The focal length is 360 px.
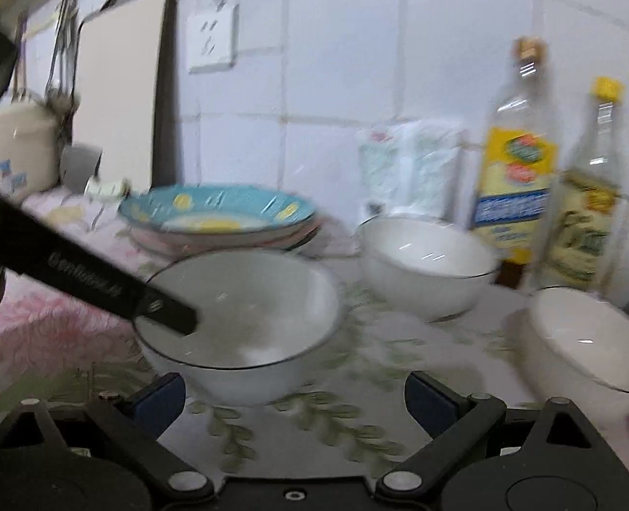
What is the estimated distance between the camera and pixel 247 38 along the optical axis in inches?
17.19

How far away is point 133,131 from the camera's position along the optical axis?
525mm

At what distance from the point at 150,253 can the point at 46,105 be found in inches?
22.04

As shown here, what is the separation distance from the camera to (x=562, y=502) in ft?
0.130

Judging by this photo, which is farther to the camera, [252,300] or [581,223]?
[581,223]

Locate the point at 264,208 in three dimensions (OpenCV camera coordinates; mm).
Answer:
(-60, -57, 433)

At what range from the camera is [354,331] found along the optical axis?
0.912 feet

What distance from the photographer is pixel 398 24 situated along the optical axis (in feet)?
1.166

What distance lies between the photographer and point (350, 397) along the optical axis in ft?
0.707

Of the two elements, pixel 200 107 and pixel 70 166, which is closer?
pixel 200 107

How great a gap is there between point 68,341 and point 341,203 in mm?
363

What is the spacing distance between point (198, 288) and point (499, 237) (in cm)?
29.5

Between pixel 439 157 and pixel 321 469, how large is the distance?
33.5cm

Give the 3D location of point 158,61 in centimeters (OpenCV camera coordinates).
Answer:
(-23.6, -31.2, 47.4)

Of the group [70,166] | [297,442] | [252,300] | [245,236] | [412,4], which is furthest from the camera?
[70,166]

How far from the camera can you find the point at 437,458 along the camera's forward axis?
60mm

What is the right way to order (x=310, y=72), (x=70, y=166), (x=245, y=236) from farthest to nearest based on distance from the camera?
1. (x=70, y=166)
2. (x=310, y=72)
3. (x=245, y=236)

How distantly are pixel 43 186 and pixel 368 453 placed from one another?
30.98 inches

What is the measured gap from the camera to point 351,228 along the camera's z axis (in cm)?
46.9

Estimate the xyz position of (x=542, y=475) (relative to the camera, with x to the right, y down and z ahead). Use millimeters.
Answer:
(44, 39, 48)

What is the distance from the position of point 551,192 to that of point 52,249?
1.386 ft

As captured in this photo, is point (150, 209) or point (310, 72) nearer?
point (150, 209)

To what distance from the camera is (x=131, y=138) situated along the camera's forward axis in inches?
20.89
